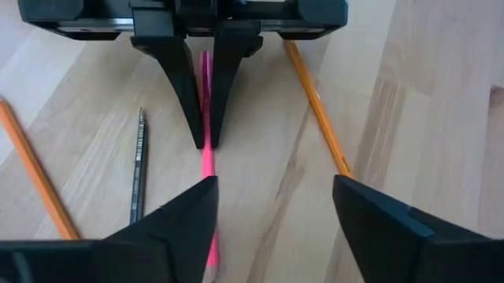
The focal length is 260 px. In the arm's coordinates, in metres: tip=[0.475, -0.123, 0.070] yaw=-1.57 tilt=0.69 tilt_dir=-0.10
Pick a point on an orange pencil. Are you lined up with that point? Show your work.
Orange pencil: at (55, 208)
Going straight down, the gripper lands at: (260, 205)
Error right in the picture ≈ -0.134 m
Error up in the picture ≈ -0.004 m
Picture right, in the arm's axes = (cos(yaw), sin(yaw)) = (cos(-1.57), sin(-1.57)) = (0.001, -1.000)
Picture up, in the arm's axes = (-sin(yaw), cos(yaw)) = (1.000, 0.001)
Move = error right × picture right + error up × picture up = -0.134 × (0.001, -1.000) + (-0.004) × (1.000, 0.001) = (-0.004, 0.134) m
Target = tip + move = (0.475, -0.123) + (-0.004, 0.134) = (0.471, 0.011) m
Length of the move = √((-0.004)² + 0.134²) = 0.134 m
Lined up (within 0.02 m)? 0.134 ≥ 0.02, so no
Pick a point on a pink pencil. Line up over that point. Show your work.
Pink pencil: at (207, 154)
Going straight down, the gripper lands at: (260, 205)
Error right in the picture ≈ -0.037 m
Error up in the picture ≈ 0.035 m
Picture right, in the arm's axes = (cos(yaw), sin(yaw)) = (cos(-1.57), sin(-1.57)) = (0.001, -1.000)
Picture up, in the arm's axes = (-sin(yaw), cos(yaw)) = (1.000, 0.001)
Move = error right × picture right + error up × picture up = -0.037 × (0.001, -1.000) + 0.035 × (1.000, 0.001) = (0.035, 0.037) m
Target = tip + move = (0.475, -0.123) + (0.035, 0.037) = (0.510, -0.086) m
Length of the move = √(0.035² + 0.037²) = 0.051 m
Already lined up (within 0.02 m)? 0.051 ≥ 0.02, so no
